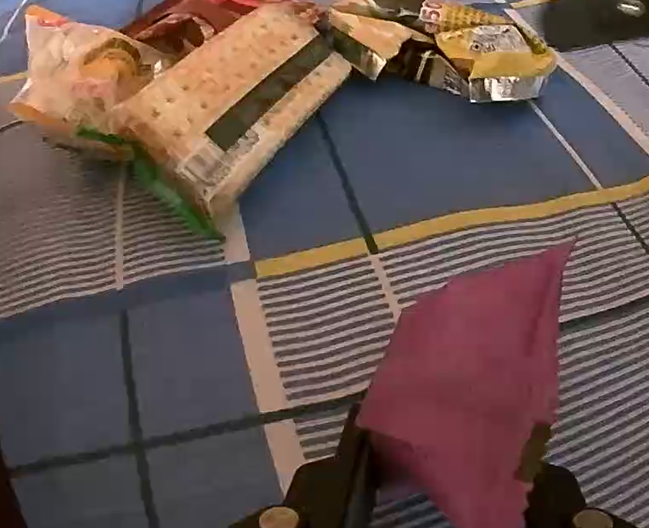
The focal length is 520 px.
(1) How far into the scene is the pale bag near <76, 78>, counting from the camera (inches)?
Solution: 6.6 inches
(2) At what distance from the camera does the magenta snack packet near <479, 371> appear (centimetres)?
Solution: 8.7 centimetres
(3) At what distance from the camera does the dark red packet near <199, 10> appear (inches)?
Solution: 8.0 inches
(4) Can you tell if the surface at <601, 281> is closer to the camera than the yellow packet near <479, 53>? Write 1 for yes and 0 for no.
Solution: 1
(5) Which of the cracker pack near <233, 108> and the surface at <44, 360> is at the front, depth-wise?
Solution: the surface at <44, 360>
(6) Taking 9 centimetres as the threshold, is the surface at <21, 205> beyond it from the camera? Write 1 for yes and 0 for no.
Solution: 1
